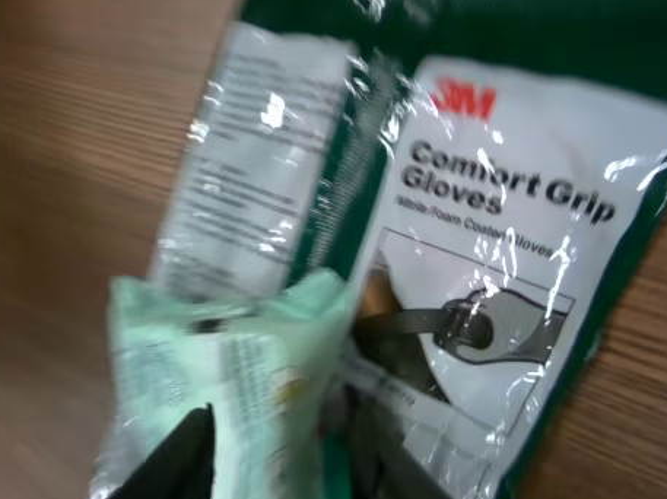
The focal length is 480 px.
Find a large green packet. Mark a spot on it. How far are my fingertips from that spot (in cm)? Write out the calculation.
Where the fingertips would meet: pixel (280, 430), depth ≈ 9.5 cm
Large green packet: pixel (450, 140), depth ≈ 12.6 cm
Forward = object depth - fingertip depth = 12.6 - 9.5 = 3.1 cm
Right of the fingertips ≈ 4.5 cm
Down from the fingertips ≈ -6.6 cm
Distance = √(forward² + right² + down²) = √(3.1² + 4.5² + (-6.6)²) = 8.6 cm
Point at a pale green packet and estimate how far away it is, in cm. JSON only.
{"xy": [238, 355], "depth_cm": 11.6}
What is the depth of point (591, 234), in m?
0.114
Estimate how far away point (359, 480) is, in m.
0.081
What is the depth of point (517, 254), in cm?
11.8
